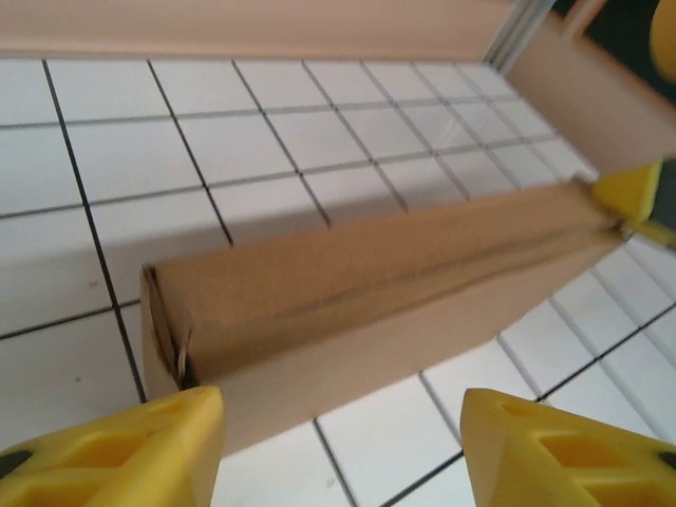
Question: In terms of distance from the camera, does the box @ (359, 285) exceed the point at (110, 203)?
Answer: No

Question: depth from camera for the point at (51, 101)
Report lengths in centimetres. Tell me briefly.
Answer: 39.0cm or so.

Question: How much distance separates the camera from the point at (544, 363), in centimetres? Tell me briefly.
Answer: Depth: 39.3cm.

